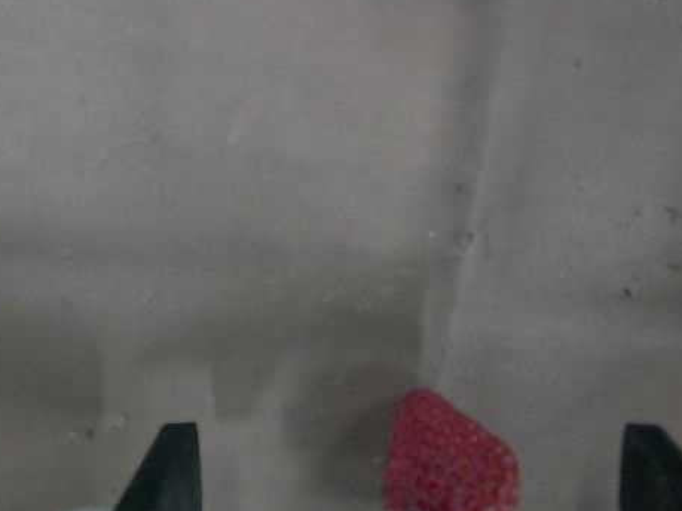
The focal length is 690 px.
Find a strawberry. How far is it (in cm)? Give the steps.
Location: (450, 474)
Endpoints: (386, 473), (518, 492)
Apparent span = sqrt((518 - 386)**2 + (492 - 473)**2) = 133 px
Actual span ~ 3.0 cm
Distance from the camera = focal length * actual span / apparent span = 690 * 3.0 / 133 = 15.6 cm
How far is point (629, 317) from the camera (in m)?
0.176
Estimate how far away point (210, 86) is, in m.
0.146
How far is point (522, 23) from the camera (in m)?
0.154
